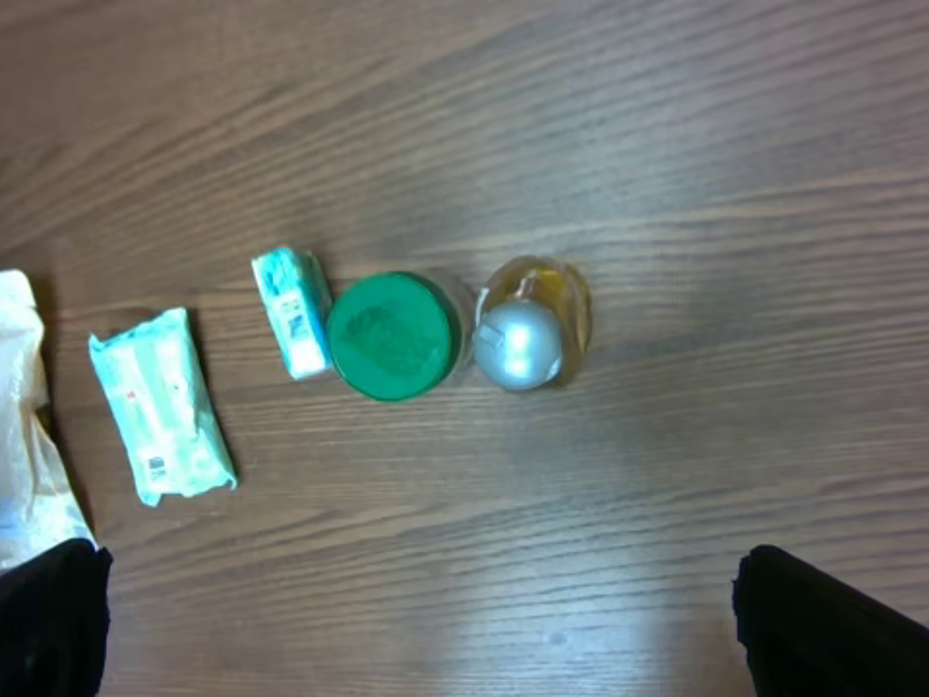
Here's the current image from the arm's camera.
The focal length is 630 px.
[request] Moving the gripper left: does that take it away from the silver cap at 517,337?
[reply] yes
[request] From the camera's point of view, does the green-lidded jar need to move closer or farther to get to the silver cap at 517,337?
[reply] closer
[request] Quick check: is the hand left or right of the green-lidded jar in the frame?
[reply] right
